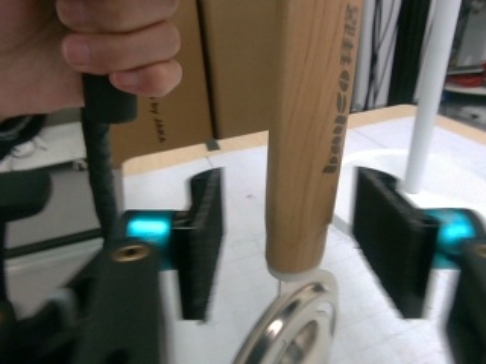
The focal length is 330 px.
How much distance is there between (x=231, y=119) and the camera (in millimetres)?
1822

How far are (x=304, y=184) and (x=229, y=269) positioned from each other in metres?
0.222

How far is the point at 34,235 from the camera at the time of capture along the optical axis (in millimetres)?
1467

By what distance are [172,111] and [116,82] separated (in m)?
1.666

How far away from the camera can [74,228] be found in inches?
58.88

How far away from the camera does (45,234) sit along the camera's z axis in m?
1.475

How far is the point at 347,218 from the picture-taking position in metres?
0.330

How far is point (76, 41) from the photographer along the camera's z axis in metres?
0.150

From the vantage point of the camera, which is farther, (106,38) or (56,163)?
(56,163)

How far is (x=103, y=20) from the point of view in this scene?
14.4 cm

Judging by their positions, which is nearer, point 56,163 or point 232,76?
point 232,76

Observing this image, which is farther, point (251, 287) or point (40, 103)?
point (251, 287)

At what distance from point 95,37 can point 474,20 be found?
3.322 m

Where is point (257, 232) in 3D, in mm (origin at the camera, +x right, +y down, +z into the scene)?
(15, 53, 340)

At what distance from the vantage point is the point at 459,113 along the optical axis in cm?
239.2

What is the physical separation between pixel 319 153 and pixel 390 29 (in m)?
1.422

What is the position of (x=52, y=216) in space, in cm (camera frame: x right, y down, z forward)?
(-90.6, 16.3, 159.1)
